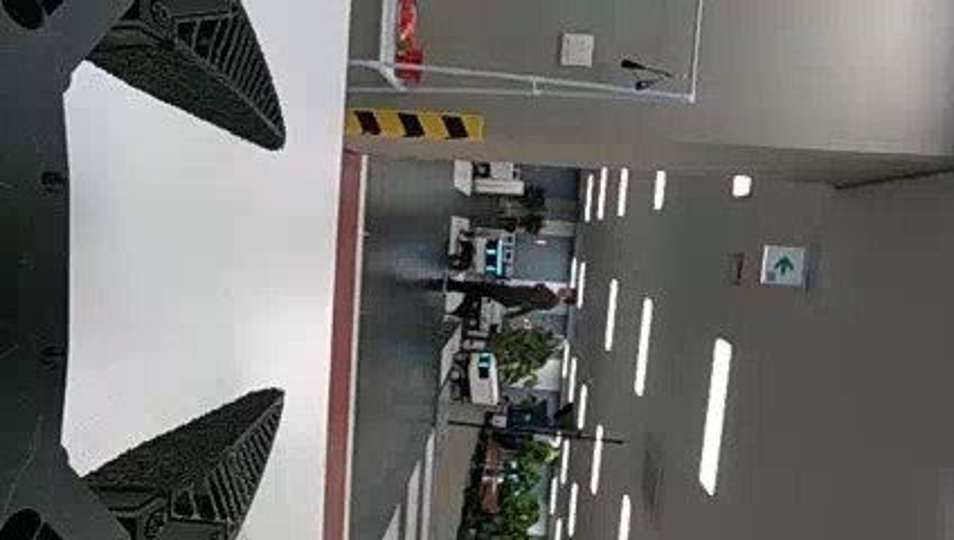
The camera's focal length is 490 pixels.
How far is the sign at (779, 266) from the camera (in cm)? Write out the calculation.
Real span ≈ 22.4 cm
Edge pixels: (763, 266), (804, 266)
Span in pixels = 804 - 763 = 41 px
Depth = focal length * real span / span in pixels = 490 * 22.4 / 41 = 267.7 cm
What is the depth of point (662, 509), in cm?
511.2
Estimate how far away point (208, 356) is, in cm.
33.3
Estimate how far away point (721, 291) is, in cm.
410.9
